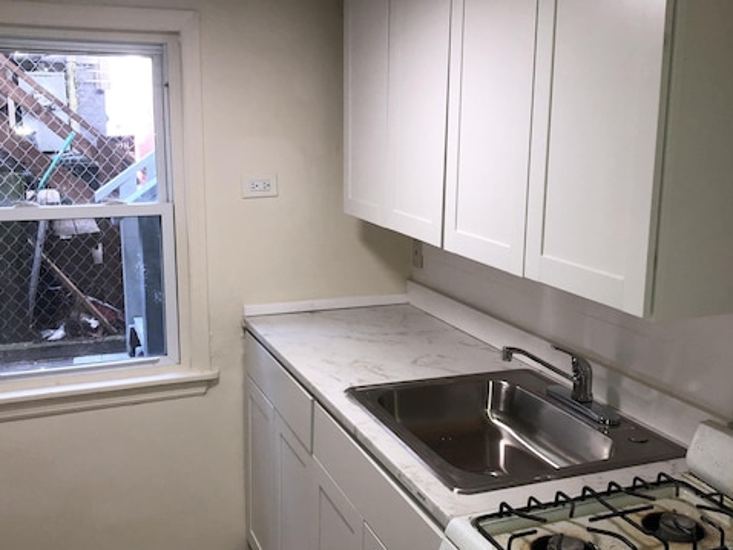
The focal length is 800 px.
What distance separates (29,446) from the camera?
9.14 feet

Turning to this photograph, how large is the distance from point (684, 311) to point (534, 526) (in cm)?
50

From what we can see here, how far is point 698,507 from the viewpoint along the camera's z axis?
1529 millimetres

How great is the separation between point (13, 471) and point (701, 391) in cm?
223

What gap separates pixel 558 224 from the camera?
172cm

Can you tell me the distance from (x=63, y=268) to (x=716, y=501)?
7.24 ft

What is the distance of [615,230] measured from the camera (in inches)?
60.8

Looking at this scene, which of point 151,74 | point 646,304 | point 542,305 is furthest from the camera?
point 151,74

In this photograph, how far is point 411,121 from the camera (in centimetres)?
235

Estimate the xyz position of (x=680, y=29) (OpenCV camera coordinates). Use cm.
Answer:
(56, -44, 139)

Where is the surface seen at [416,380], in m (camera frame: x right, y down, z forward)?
(0.14, 0.30, 2.28)

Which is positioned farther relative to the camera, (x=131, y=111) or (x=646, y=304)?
(x=131, y=111)

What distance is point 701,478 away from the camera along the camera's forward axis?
163 centimetres

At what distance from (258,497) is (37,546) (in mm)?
770

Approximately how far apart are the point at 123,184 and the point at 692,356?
196cm

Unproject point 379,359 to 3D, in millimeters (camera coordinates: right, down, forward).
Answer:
(41, 262, 2484)

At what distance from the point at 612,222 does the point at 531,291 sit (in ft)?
2.94

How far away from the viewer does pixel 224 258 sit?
293cm

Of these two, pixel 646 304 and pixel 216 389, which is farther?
pixel 216 389

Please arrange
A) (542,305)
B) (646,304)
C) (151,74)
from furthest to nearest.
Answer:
(151,74) → (542,305) → (646,304)

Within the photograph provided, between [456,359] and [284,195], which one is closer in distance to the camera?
[456,359]

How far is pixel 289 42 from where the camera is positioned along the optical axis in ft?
9.43

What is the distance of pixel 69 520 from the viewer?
113 inches
